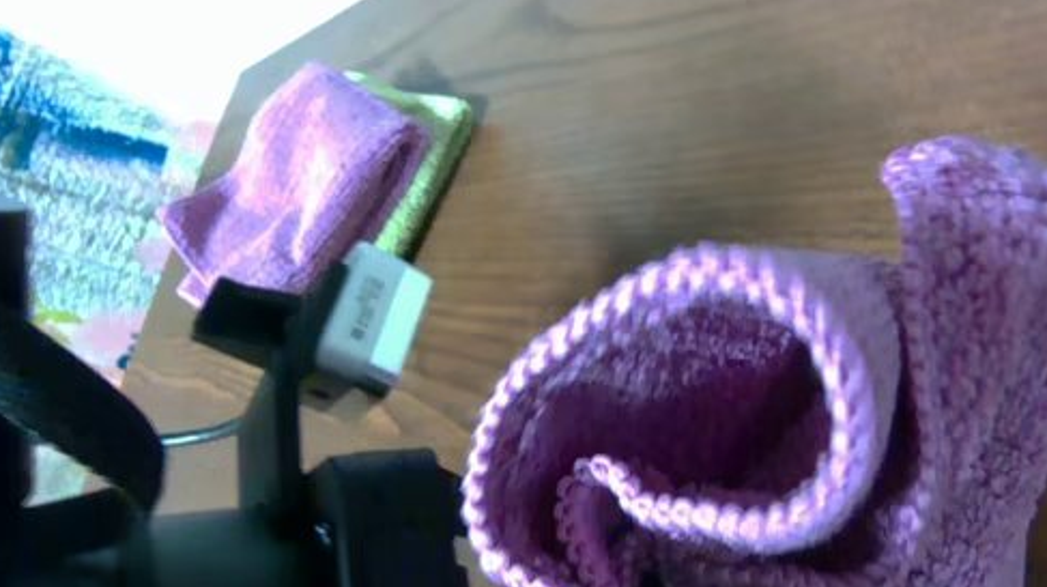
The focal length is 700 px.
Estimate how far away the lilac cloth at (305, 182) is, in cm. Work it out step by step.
True span ≈ 15.3 cm
Endpoints: (193, 303), (383, 101)
Apparent span = √((383 - 193)² + (303 - 101)²) = 277 px
Depth = focal length × true span / apparent span = 700 × 15.3 / 277 = 38.7 cm
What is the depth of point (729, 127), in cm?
27.2
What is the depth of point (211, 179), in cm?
69.4
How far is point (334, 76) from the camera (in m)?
0.40
